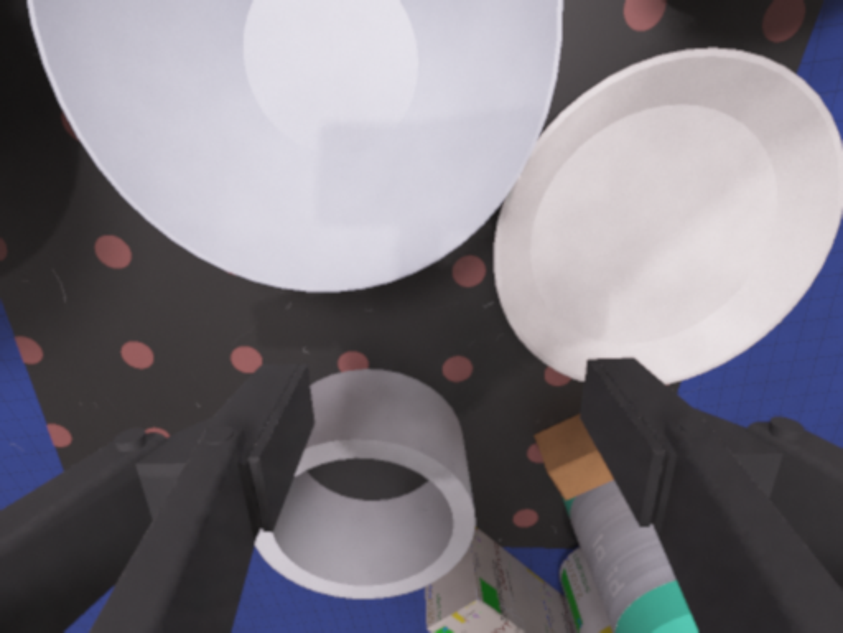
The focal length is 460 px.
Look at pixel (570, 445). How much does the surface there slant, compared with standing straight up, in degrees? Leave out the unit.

0

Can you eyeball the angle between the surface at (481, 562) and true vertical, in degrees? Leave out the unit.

0

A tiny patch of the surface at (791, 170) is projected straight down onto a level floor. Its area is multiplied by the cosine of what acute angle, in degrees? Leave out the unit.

36

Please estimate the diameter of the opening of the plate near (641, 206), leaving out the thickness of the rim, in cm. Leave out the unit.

12.7

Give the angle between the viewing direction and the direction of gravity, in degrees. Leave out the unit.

26

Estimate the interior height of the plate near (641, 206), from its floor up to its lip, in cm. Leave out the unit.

1.1

